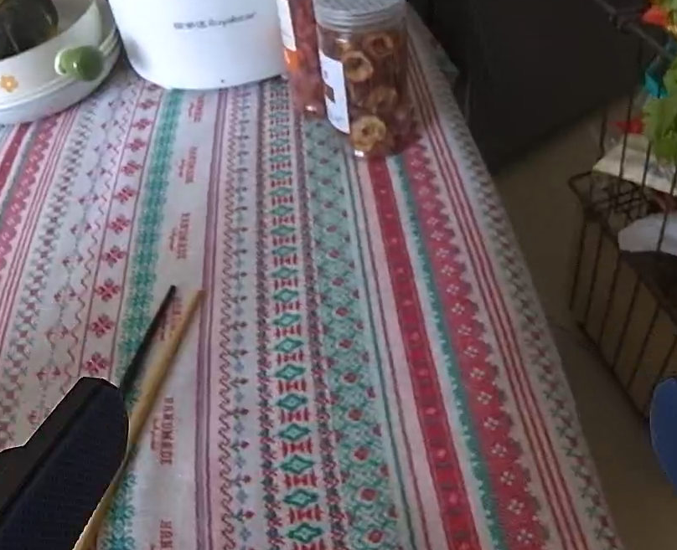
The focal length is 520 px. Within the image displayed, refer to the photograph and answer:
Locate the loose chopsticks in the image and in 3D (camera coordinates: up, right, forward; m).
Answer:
[157,382], at (-0.062, -0.102, 0.337)

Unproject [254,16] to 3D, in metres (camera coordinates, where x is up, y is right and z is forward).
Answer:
(0.199, -0.069, 0.449)

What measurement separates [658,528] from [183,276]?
19.82 inches

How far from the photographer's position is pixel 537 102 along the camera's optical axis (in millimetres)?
796

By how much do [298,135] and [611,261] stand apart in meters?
0.297

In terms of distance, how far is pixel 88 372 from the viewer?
345 millimetres

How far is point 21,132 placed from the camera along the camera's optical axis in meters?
0.512

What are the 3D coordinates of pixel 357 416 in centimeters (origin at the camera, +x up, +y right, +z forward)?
(-7.2, 0.9, 31.1)

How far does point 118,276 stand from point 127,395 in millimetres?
93

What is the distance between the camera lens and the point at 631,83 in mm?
942

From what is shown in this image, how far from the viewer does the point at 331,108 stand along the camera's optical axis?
422 mm

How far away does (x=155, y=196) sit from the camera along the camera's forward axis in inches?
17.26

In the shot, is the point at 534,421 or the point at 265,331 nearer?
the point at 534,421

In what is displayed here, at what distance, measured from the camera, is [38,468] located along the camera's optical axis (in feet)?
0.286

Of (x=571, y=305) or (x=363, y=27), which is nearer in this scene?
(x=363, y=27)

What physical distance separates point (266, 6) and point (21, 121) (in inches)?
10.28

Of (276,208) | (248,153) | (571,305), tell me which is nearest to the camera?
(276,208)

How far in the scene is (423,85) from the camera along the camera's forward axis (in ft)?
1.603
